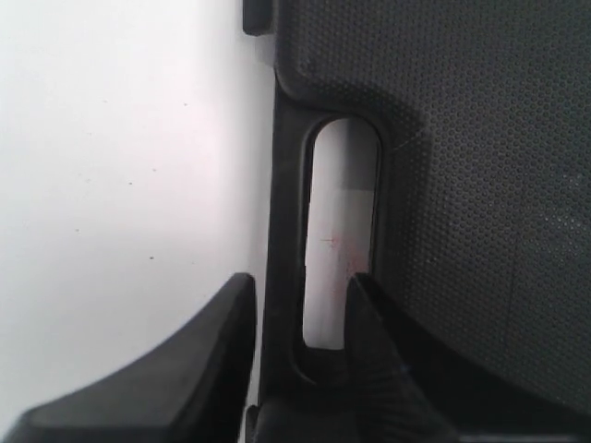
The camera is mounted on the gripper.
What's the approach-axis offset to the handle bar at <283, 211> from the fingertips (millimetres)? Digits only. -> 48
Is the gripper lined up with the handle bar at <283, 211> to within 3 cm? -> Yep.
